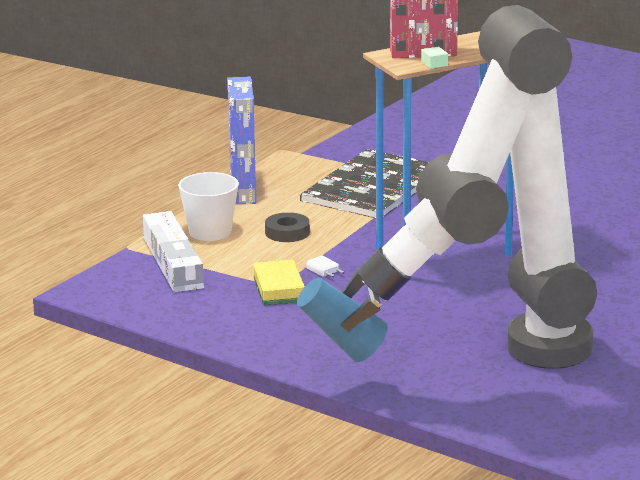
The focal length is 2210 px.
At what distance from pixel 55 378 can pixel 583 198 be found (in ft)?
5.79

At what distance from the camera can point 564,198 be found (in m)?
2.88

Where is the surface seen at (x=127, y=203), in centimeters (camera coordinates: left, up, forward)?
(49.8, 9.4, 572.8)

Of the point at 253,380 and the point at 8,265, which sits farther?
the point at 8,265

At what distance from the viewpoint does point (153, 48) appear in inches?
254.56

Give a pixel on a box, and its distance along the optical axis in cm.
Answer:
(173, 251), 320.2 cm

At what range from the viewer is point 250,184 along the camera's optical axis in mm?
3436

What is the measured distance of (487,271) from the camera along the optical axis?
10.567 ft

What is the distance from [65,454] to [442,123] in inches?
50.07

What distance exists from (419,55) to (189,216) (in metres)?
0.45

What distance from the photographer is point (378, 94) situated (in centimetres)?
315.8

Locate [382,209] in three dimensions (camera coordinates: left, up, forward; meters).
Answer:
(-0.091, 0.045, 3.235)

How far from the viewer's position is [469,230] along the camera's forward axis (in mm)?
2775

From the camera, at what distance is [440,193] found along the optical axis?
2.77 meters

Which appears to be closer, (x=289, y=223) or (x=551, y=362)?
(x=551, y=362)

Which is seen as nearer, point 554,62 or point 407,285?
point 554,62

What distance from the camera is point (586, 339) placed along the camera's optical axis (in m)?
2.95

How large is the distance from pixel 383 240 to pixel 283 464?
53.21 inches

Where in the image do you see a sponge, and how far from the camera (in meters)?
(278,282), 3.138 meters
